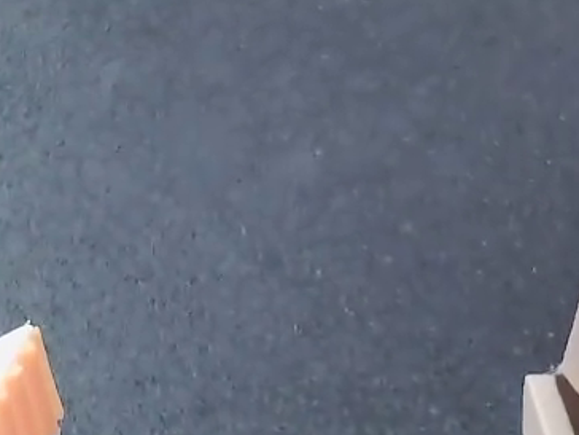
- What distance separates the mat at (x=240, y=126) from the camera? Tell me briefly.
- The mat at (x=240, y=126) sits about 30.6 centimetres away.
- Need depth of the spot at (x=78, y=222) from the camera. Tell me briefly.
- It's roughly 30.3 centimetres from the lens.
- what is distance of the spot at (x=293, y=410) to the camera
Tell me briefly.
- About 26.7 centimetres.
